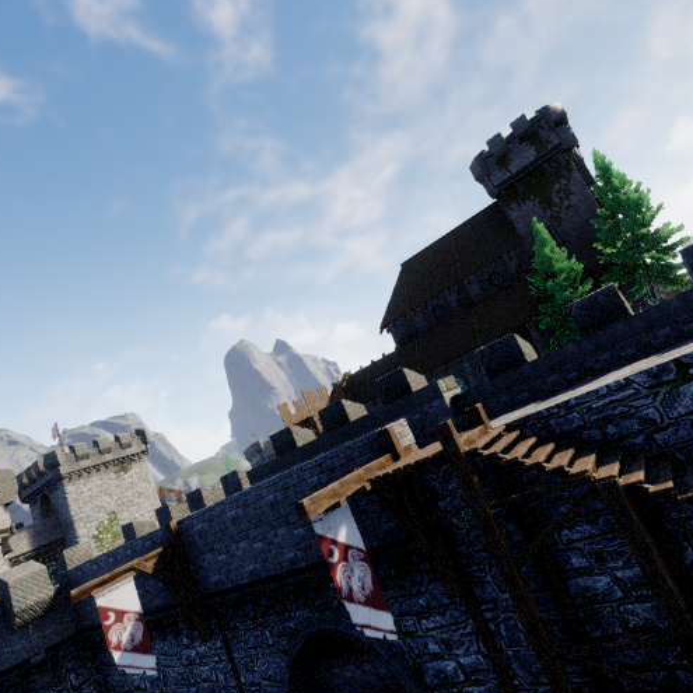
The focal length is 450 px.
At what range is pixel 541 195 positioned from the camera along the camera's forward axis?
3413 centimetres

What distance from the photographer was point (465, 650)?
35.3 ft

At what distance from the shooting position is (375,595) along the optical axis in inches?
353

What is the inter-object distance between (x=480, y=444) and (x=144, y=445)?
6109 centimetres

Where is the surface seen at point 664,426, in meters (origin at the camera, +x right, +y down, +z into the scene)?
(5.92, 1.47, 7.92)

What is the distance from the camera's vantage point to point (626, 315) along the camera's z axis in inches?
444

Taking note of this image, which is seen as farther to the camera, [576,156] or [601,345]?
[576,156]

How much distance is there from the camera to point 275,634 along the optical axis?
14651 mm

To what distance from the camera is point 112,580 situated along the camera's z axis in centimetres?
1468

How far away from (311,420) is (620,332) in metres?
28.0

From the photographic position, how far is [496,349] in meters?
13.4

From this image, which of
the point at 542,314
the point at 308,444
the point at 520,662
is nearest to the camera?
the point at 520,662

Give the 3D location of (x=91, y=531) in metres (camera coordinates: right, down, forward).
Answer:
(-28.17, 20.51, 53.55)

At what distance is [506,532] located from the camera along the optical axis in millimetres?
9897

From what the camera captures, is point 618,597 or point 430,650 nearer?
point 618,597

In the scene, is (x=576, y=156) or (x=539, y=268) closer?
(x=539, y=268)

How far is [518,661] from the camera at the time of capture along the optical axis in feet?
32.7

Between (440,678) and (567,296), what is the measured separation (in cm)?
2261

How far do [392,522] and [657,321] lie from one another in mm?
8318

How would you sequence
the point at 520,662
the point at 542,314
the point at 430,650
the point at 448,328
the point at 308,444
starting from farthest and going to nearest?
the point at 448,328 → the point at 542,314 → the point at 308,444 → the point at 430,650 → the point at 520,662

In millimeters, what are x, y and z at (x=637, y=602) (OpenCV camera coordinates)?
(5666, 4951, 8447)

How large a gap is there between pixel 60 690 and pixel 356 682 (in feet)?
46.7

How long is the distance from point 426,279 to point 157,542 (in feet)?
103
